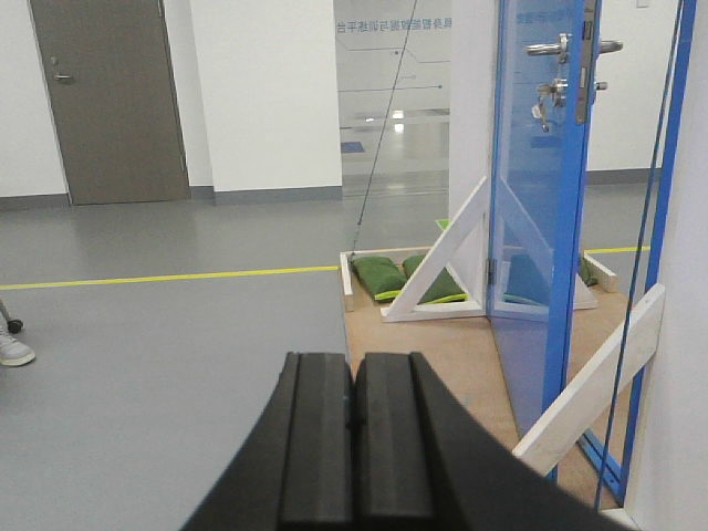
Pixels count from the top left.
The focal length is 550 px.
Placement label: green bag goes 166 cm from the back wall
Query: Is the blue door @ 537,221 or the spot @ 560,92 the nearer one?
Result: The spot @ 560,92 is in front.
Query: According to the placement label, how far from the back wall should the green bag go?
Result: The label says the green bag should go 166 cm from the back wall.
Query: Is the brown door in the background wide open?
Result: No, the brown door is closed.
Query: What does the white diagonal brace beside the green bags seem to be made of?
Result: The brace seems to be made of painted wood.
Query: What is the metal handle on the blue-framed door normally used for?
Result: Opening and closing the door
